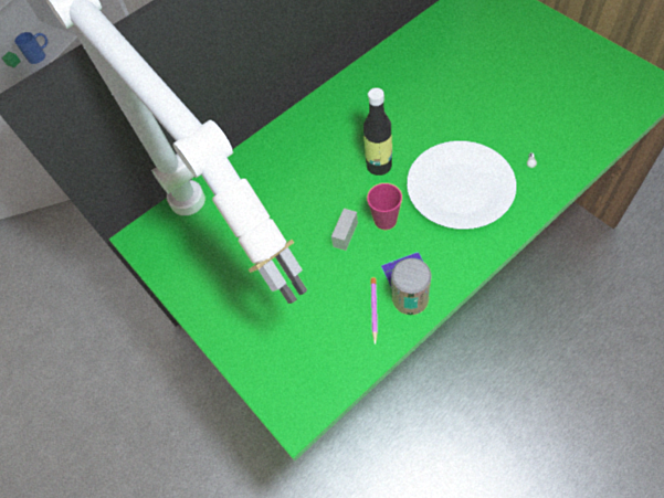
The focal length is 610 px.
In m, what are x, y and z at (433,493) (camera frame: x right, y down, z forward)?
(0.275, 0.659, 1.641)

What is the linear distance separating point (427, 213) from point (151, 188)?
66.7 cm

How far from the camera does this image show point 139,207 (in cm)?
149.4

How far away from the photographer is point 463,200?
4.382 feet

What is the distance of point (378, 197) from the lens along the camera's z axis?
51.21 inches

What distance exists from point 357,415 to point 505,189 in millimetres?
812

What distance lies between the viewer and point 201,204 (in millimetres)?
1389

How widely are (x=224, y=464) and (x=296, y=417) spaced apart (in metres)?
0.704

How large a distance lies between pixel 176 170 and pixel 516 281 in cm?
114.5

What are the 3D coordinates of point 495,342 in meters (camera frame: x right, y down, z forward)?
(0.493, 0.283, 1.832)

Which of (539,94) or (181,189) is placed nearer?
(181,189)

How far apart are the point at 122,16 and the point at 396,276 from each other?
4.670 feet

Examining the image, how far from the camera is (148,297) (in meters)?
2.021

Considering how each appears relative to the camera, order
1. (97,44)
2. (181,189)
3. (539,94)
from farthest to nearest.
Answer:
1. (539,94)
2. (181,189)
3. (97,44)

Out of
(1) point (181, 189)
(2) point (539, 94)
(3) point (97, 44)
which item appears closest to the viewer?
(3) point (97, 44)

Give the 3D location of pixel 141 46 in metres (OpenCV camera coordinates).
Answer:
(-0.375, -0.400, 1.209)

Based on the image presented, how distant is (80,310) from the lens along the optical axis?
202.0 centimetres

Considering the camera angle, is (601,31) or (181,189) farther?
(601,31)

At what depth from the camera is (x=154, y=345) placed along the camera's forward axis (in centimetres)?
193.4

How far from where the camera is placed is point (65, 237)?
217.2cm

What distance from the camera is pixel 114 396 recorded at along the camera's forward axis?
1861 millimetres

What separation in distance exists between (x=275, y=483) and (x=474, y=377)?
64.4cm
